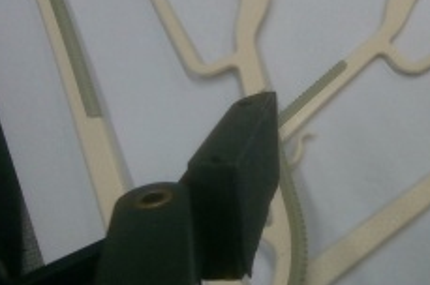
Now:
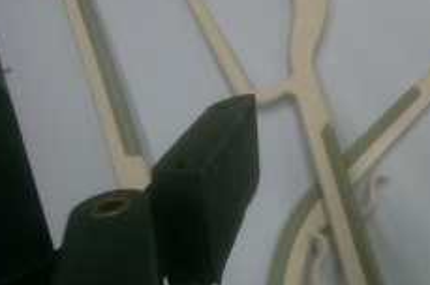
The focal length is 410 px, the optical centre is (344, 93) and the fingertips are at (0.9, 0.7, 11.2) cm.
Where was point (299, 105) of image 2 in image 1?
[240, 75]
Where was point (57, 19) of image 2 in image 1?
[26, 3]
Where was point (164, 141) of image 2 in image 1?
[121, 105]
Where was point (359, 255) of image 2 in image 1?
[283, 195]
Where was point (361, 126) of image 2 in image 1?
[292, 91]
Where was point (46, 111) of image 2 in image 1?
[16, 81]
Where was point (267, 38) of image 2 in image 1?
[216, 20]
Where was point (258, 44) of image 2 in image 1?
[208, 25]
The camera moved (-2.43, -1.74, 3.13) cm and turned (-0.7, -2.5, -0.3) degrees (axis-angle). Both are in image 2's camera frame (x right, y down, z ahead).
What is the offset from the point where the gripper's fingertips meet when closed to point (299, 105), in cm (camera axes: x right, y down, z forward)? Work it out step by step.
Same point in image 1: (240, 75)
Lens distortion: small
Corrected for the turn = (240, 75) rotated by (0.7, 2.5, 0.3) degrees = (259, 70)
Parallax in x = 259 - 299 = -40 px
Pixels from centre = 259 - 344 = -85 px
Depth = (focal length * move right - pixels from centre * move ahead) / parallax = (410 * (-2.43) - (-85) * 3.13) / (-40) = (-996.3 - (-266.05)) / (-40) = -730.25 / (-40) = 18.3 cm
Right of the camera = (x - centre x) * depth / focal length = (299 - 344) * 18.3 / 410 = -2.0 cm
Down from the camera = (y - centre y) * depth / focal length = (105 - 93) * 18.3 / 410 = 0.5 cm
Offset = (right, down, depth) - fingertips = (-2.0, 0.5, 18.3) - (0.9, 0.7, 11.2) = (-2.9, -0.2, 7.1) cm
Would closing now pinch that exact spot? no
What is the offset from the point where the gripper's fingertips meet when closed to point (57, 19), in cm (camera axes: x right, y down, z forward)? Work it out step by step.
Same point in image 1: (26, 3)
Lens distortion: small
Corrected for the turn = (26, 3) rotated by (0.7, 2.5, 0.3) degrees = (53, -1)
Parallax in y = -1 - 19 = -20 px
Pixels from centre = -1 - 93 = -94 px
Depth = (focal length * move down - pixels from centre * move ahead) / parallax = (410 * (-1.74) - (-94) * 3.13) / (-20) = (-713.4 - (-294.22)) / (-20) = -419.18 / (-20) = 21.0 cm
Right of the camera ≈ -14.9 cm
Down from the camera ≈ -3.8 cm
Offset = (right, down, depth) - fingertips = (-14.9, -3.8, 21.0) - (0.9, 0.7, 11.2) = (-15.8, -4.5, 9.8) cm
Would closing now pinch that exact spot? no
